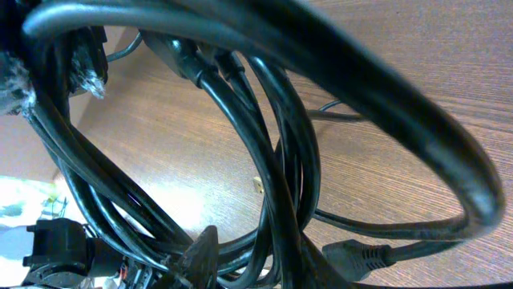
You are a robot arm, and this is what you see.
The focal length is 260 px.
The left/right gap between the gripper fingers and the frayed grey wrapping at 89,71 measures 4.5 centimetres to the left.
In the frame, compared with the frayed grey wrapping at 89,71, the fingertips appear lower.
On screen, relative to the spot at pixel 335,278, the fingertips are higher.
